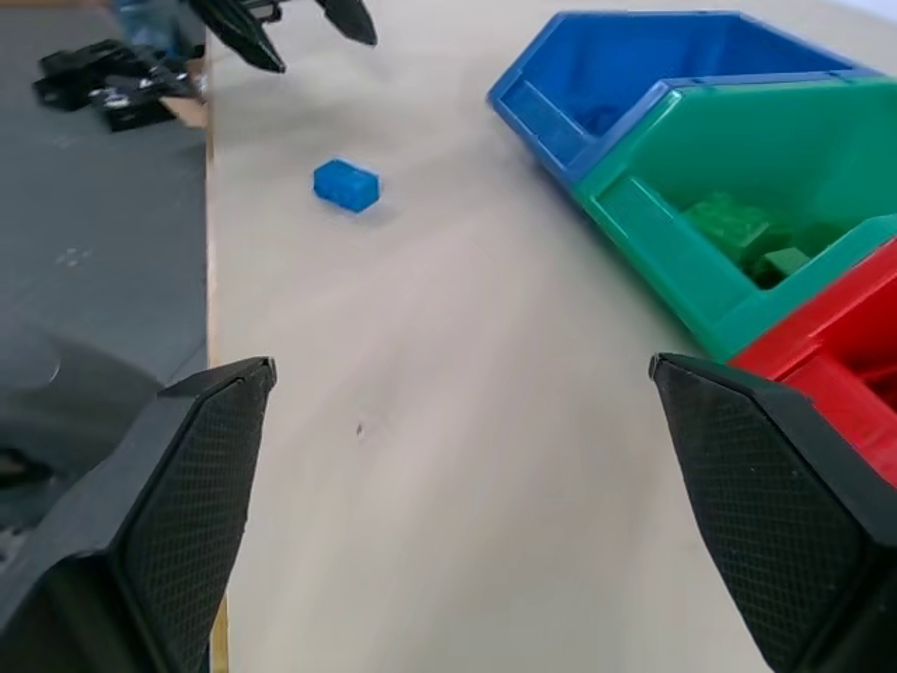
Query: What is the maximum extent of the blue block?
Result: A ruler laid along the blue block would read about 1.4in.
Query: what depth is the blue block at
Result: The blue block has a depth from the camera of 11.5in.
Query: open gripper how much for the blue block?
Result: The estimated width of the blue block is 0.9in.
